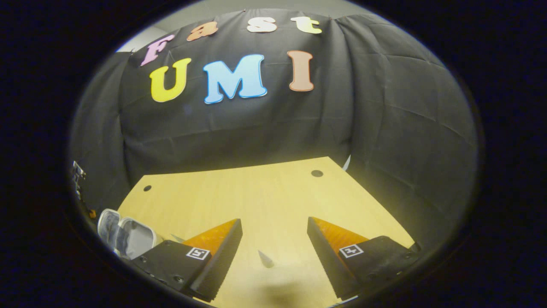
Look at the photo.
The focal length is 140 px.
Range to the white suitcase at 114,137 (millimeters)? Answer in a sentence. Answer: I don't see the white suitcase anywhere in the frame.
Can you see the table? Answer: Yes.
